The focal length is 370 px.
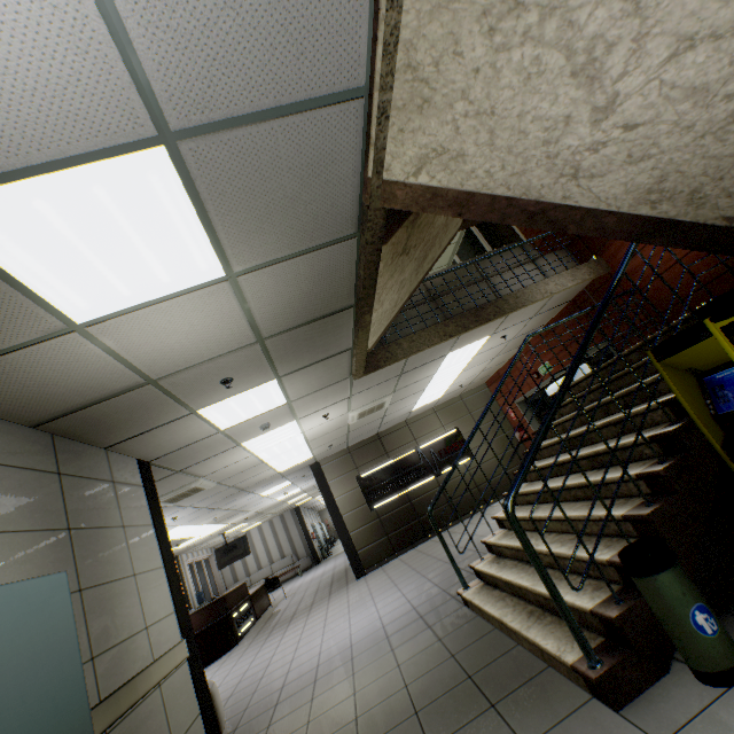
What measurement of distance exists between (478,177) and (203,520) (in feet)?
38.7

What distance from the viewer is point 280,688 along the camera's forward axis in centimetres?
484

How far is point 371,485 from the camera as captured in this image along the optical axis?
34.9 ft

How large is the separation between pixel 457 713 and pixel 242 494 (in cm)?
864

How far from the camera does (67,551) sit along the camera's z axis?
2.90 meters

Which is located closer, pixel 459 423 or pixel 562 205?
pixel 562 205

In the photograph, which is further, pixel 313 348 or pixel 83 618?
pixel 313 348

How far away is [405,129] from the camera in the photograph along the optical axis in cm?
197

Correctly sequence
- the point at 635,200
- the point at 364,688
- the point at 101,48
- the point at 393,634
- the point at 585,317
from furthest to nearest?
the point at 585,317, the point at 393,634, the point at 364,688, the point at 635,200, the point at 101,48

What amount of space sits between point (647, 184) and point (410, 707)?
412 centimetres

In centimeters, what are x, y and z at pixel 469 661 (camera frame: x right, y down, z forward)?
(90, 258, 322)

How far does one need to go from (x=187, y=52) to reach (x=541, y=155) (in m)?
1.76

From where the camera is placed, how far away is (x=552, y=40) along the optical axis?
1553mm

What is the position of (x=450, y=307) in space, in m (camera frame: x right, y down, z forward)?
(1.45, -1.03, 6.39)

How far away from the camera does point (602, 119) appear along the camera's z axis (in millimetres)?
1812

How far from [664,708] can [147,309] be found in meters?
3.74

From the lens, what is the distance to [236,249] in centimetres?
236

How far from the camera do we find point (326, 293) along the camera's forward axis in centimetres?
327

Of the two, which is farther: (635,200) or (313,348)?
(313,348)

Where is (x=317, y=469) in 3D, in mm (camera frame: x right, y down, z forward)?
(-1460, 3004, 10742)

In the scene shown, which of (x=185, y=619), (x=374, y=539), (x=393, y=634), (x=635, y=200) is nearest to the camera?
(x=635, y=200)

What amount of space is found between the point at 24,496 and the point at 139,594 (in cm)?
155

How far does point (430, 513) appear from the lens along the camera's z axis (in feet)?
15.5
